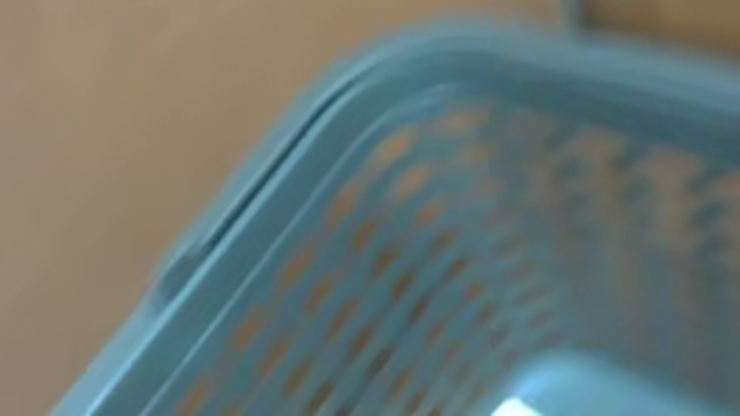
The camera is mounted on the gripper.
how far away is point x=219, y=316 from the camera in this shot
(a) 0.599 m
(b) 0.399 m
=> b
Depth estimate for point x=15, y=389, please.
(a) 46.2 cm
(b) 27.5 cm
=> a
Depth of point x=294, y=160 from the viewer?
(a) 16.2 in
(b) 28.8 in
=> a
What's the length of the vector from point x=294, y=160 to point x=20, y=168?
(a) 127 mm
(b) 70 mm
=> a
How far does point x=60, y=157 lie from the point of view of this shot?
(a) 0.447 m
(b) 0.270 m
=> a
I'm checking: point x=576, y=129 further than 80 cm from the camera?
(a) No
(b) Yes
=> a
